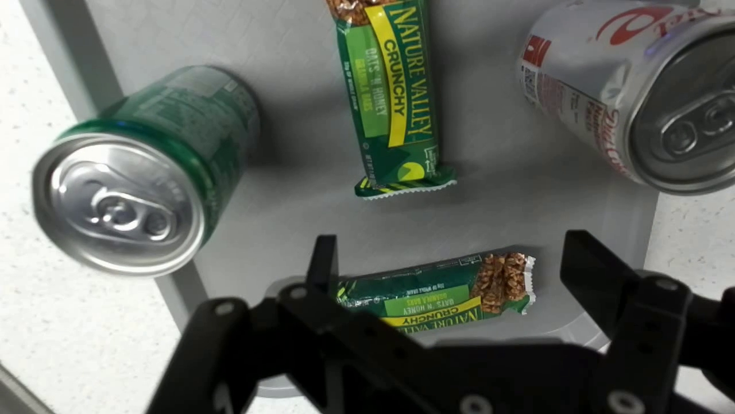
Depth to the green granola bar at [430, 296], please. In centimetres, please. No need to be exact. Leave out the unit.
26
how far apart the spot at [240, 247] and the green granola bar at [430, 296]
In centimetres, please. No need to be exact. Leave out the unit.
12
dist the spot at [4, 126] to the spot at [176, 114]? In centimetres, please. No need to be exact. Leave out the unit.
16
